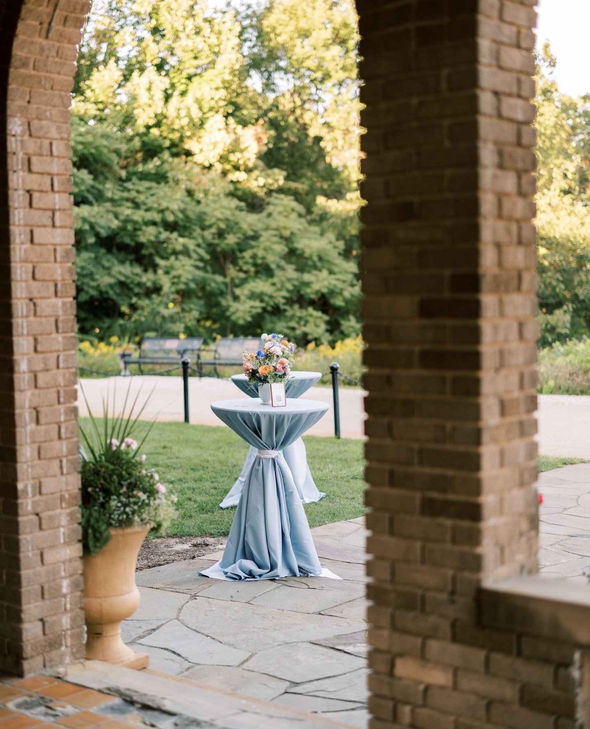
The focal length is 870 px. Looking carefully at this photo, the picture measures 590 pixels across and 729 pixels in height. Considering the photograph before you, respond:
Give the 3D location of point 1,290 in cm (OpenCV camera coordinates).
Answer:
(-135, -34, 404)

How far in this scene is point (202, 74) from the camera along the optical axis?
25781 millimetres

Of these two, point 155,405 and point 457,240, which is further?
point 155,405

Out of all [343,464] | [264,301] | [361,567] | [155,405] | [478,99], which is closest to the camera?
[478,99]

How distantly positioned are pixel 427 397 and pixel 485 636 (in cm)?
74

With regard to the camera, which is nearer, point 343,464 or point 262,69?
point 343,464

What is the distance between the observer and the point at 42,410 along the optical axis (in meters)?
4.07

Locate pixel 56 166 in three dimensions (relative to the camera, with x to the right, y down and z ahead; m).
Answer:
(-1.13, -0.94, 4.16)

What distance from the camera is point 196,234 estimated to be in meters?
24.9

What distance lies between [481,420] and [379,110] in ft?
3.45

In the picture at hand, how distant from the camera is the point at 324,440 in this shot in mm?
12219

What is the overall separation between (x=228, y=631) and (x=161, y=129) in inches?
872

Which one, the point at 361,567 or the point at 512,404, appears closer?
the point at 512,404

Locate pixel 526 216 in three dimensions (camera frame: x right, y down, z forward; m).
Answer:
(0.73, -0.47, 2.76)

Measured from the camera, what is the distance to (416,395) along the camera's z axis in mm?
2750

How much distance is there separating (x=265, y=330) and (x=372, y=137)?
2284cm

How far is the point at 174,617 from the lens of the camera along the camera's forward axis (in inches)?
213

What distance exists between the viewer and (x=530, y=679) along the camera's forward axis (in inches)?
99.8

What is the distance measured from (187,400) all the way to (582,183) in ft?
42.3

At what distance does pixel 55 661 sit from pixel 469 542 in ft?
7.73

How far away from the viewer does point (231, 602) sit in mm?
5707

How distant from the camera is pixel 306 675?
14.7 feet

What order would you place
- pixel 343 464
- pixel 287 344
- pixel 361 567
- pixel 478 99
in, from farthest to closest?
1. pixel 343 464
2. pixel 287 344
3. pixel 361 567
4. pixel 478 99
